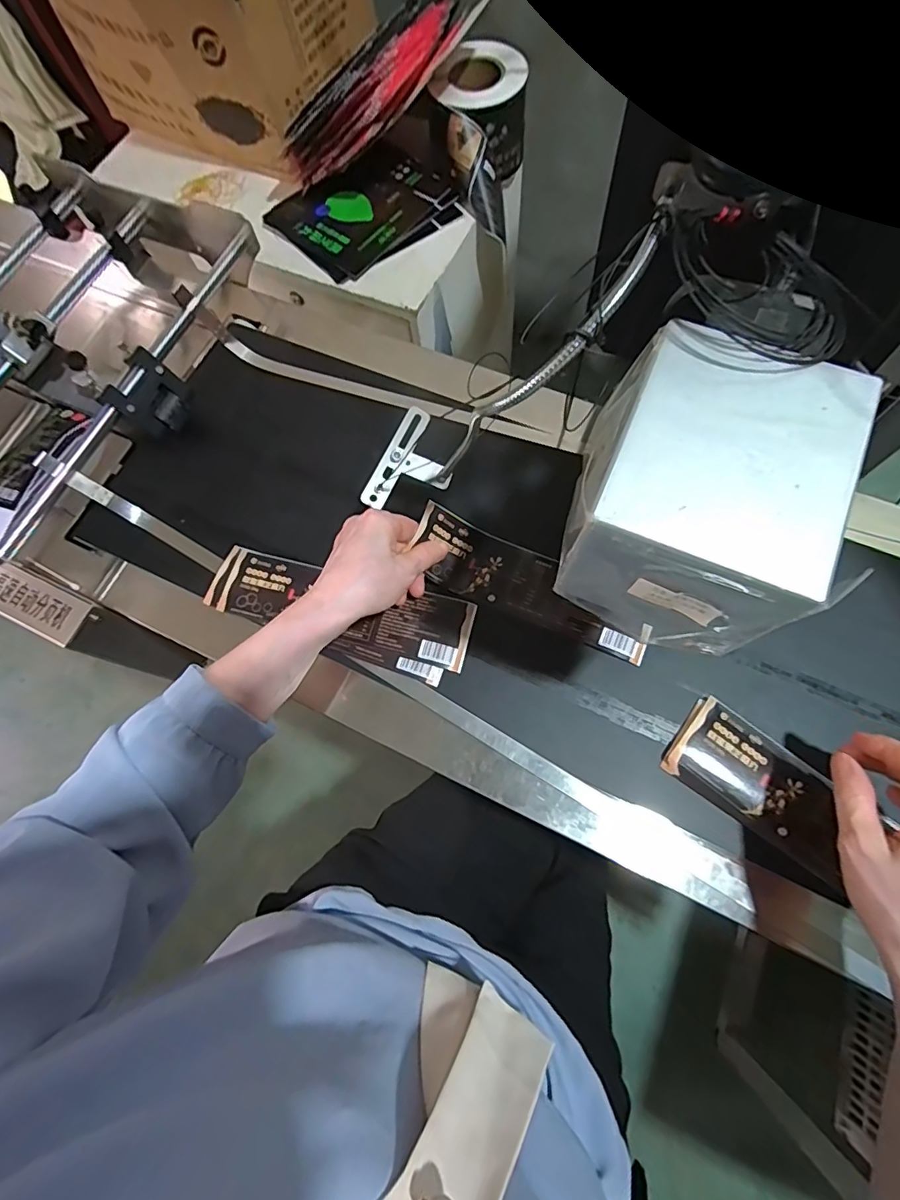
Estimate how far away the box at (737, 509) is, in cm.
25.9
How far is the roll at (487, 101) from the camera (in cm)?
80.0
